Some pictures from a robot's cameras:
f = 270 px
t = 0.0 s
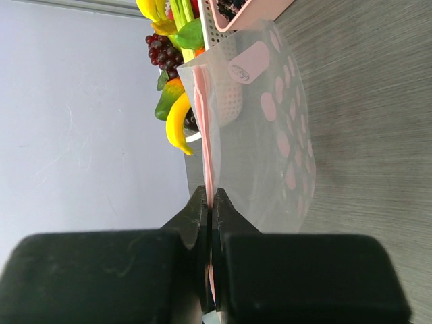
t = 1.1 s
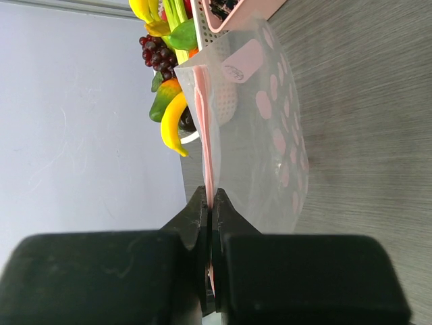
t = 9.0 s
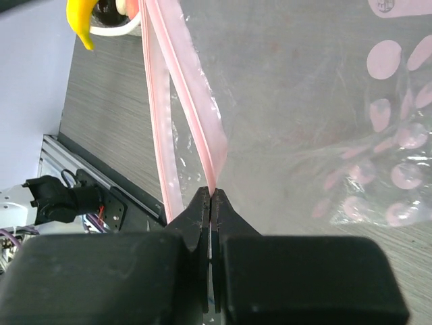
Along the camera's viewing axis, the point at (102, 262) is 33 mm out.
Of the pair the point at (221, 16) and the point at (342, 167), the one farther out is the point at (221, 16).
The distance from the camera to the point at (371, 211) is 309 mm.
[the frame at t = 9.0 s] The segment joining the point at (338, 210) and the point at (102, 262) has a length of 344 mm.
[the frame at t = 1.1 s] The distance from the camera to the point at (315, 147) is 391 mm.
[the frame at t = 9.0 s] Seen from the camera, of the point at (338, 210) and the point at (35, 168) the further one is the point at (35, 168).
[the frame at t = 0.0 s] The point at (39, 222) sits 698 mm from the camera.
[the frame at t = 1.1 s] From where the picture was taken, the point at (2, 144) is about 659 mm away.
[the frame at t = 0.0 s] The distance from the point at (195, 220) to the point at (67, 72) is 802 mm.
